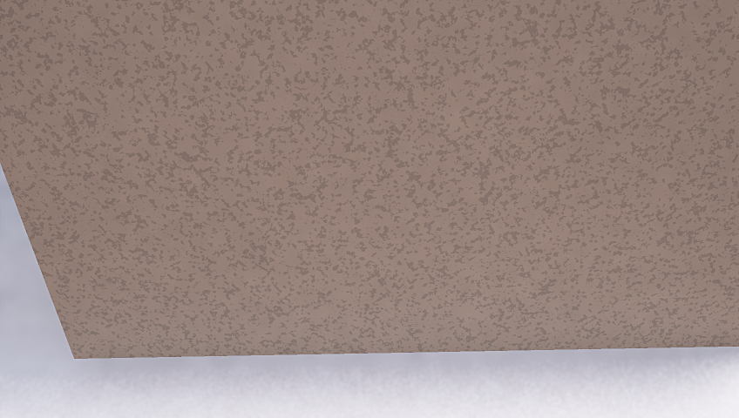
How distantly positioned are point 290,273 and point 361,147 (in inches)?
3.22

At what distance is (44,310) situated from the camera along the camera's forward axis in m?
0.42

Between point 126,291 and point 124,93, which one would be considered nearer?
point 124,93

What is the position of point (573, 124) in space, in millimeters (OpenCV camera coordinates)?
(91, -37, 303)

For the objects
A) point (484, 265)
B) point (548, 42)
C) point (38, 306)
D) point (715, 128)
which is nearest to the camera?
point (548, 42)

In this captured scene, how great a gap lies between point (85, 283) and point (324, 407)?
0.457 ft

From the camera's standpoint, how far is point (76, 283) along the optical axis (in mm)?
354

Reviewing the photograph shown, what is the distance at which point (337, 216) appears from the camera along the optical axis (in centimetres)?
33.0

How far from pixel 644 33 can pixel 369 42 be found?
0.11 m

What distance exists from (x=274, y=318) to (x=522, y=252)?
0.445 ft

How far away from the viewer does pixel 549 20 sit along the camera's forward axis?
277 millimetres

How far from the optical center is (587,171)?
0.32 m

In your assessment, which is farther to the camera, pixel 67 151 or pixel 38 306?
pixel 38 306

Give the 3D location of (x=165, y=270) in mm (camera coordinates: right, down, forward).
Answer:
(-105, 31, 349)

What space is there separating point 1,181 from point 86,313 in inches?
9.76

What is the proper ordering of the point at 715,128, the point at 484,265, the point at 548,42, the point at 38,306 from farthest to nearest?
1. the point at 38,306
2. the point at 484,265
3. the point at 715,128
4. the point at 548,42

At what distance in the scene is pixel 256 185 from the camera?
32.1 cm

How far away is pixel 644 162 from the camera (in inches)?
12.34

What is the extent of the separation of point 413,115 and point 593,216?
10.4cm

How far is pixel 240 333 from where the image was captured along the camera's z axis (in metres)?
0.37

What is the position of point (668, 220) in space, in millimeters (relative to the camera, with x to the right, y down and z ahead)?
(145, 6, 332)

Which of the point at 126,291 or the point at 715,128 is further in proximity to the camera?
the point at 126,291

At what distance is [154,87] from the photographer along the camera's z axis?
0.961ft
